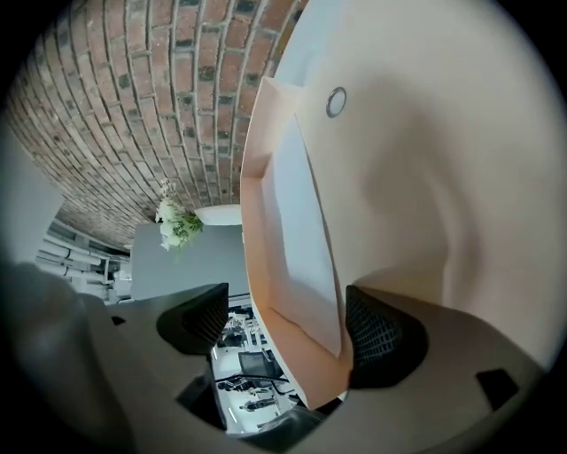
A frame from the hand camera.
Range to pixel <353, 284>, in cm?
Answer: 9.4 cm
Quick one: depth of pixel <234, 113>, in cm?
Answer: 32.3 cm
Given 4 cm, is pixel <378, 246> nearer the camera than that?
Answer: no
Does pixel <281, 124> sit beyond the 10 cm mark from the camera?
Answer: yes
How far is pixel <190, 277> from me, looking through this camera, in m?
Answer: 0.670 m
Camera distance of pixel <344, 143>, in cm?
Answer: 9.2 cm
